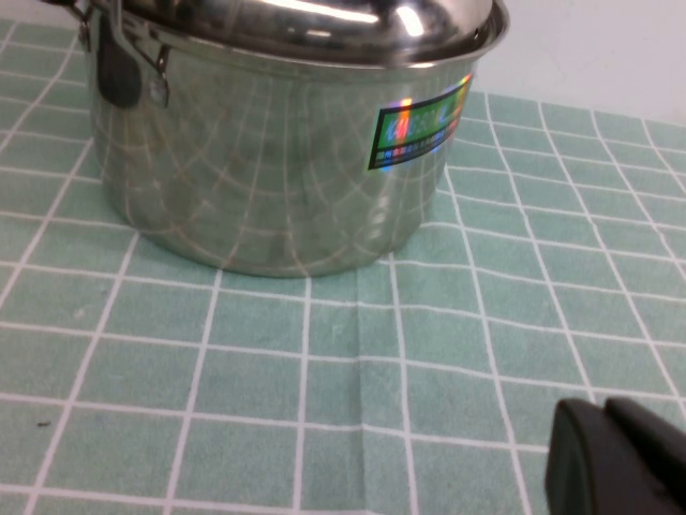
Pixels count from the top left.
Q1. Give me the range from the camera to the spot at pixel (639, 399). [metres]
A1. 0.322 metres.

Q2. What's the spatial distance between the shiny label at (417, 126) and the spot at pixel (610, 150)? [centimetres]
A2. 27.1 centimetres.

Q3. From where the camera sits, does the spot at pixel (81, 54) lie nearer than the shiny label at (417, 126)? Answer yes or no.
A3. No.

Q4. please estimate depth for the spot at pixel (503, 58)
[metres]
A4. 0.535 metres.

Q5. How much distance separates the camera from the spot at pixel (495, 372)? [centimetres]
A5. 31.7 centimetres.

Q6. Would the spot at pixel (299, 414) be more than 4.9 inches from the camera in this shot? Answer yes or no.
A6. Yes.

